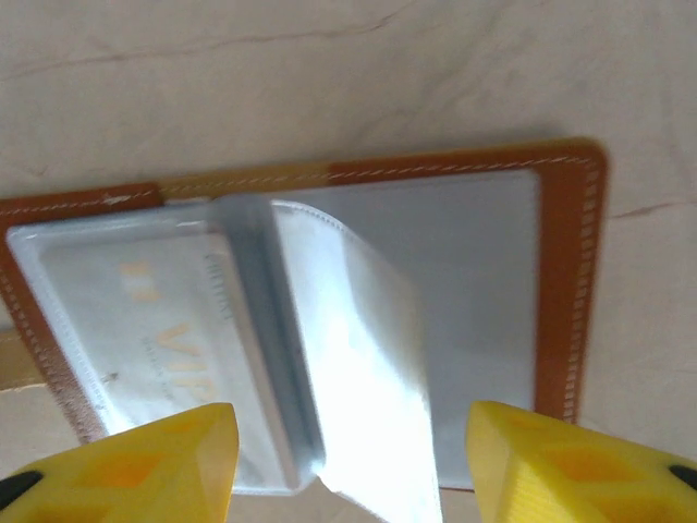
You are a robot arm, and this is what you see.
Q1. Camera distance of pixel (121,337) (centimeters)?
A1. Around 11.8cm.

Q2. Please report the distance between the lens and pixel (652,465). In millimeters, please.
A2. Around 63mm.

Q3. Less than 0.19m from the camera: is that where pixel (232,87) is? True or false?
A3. True.

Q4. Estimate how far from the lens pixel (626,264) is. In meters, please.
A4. Around 0.104m.

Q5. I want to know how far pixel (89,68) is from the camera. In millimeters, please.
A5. Around 98mm.

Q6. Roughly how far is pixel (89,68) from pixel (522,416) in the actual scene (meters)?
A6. Around 0.120m.

